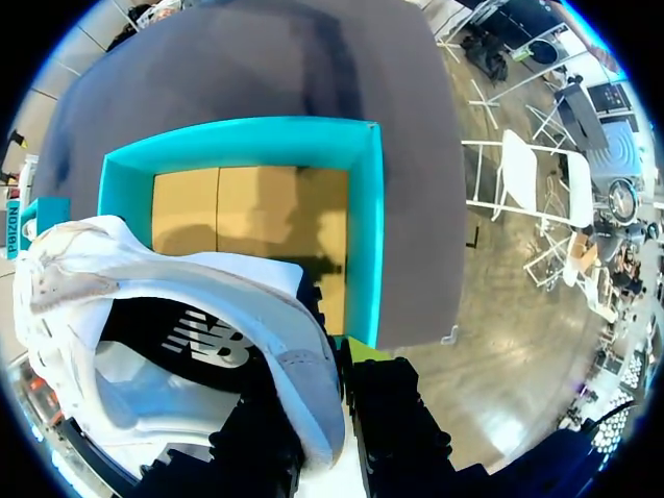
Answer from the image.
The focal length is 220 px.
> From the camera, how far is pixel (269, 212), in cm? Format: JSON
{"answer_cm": 32.9}
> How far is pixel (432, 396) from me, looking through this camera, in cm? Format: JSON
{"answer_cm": 132.5}
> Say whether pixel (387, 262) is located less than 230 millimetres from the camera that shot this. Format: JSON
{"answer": false}
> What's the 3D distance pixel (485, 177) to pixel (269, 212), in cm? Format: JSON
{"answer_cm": 152.5}
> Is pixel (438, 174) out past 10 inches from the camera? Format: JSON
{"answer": true}
